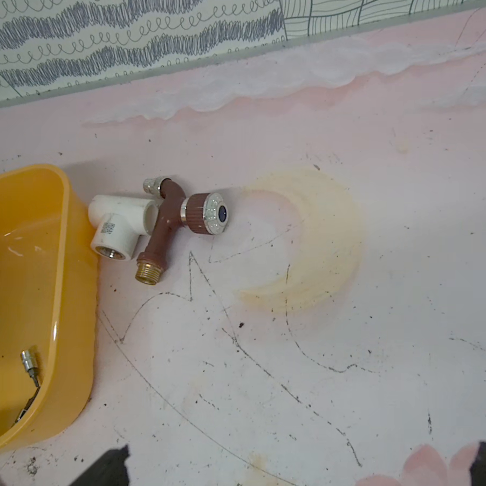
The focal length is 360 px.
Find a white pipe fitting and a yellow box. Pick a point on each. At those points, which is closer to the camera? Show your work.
White pipe fitting: pixel (122, 217), depth ~ 35.3 cm
Yellow box: pixel (0, 255), depth ~ 39.8 cm
Comparison: 35.3 < 39.8
Answer: white pipe fitting
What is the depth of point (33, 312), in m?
0.36
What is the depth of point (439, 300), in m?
0.30
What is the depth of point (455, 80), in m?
0.40
